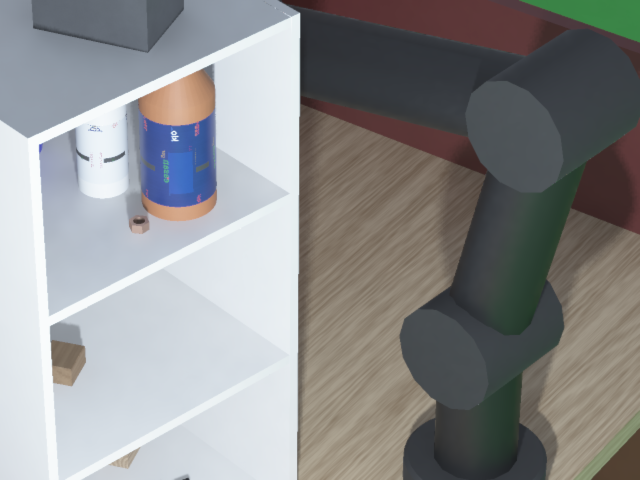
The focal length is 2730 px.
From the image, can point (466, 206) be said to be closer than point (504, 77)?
No

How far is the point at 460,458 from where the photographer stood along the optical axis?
8.671ft

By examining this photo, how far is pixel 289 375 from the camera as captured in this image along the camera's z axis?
2570mm

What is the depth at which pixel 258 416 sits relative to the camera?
103.97 inches

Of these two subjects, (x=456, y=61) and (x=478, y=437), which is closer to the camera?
(x=456, y=61)

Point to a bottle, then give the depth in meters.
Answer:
(179, 148), 2.367 meters

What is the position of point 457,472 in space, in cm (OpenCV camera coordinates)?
(13.3, 22.6, 265.4)

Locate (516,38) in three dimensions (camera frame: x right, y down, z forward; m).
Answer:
(0.217, -0.222, 3.019)

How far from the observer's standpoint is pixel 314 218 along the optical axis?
3.07 metres

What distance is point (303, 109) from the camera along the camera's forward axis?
3255 millimetres

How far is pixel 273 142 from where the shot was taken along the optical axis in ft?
8.00

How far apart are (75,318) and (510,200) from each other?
0.45 meters

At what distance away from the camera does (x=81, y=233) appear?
7.860 ft

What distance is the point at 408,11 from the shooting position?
121.75 inches

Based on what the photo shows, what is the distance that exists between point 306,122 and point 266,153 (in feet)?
2.57

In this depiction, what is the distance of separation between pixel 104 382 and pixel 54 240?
19.0 centimetres

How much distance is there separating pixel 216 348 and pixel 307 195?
1.880ft

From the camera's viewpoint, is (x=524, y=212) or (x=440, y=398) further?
(x=440, y=398)
